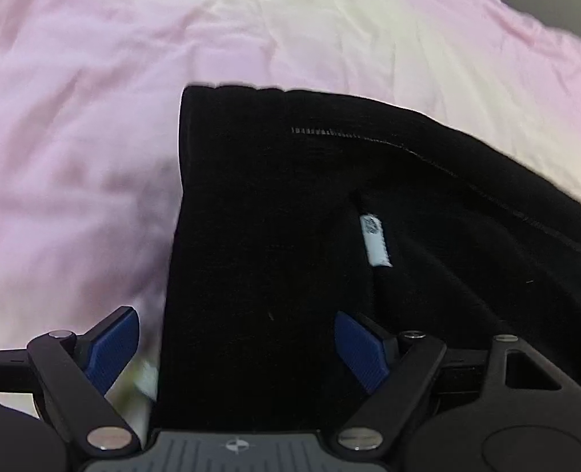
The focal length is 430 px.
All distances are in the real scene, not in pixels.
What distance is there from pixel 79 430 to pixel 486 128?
0.483 metres

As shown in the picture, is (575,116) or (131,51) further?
(575,116)

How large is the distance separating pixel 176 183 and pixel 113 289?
0.250 feet

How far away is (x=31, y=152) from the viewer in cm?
20.6

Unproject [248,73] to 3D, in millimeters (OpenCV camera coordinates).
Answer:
(-31, -126, 310)

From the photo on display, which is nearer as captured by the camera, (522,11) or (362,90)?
(362,90)

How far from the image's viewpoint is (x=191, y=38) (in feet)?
0.992

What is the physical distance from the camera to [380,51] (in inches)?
16.12

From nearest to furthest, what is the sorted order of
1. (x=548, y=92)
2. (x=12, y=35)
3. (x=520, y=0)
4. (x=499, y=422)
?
(x=499, y=422), (x=12, y=35), (x=548, y=92), (x=520, y=0)

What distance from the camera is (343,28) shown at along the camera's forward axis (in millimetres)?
398

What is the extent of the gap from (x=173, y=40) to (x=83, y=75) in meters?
0.084

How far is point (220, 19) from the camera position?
328mm

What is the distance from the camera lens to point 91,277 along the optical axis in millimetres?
198

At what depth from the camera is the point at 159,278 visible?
0.216 meters

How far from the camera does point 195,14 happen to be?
1.044 feet

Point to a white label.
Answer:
(374, 239)

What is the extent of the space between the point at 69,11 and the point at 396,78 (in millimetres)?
310

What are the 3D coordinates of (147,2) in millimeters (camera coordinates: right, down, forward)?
(-116, -198, 302)
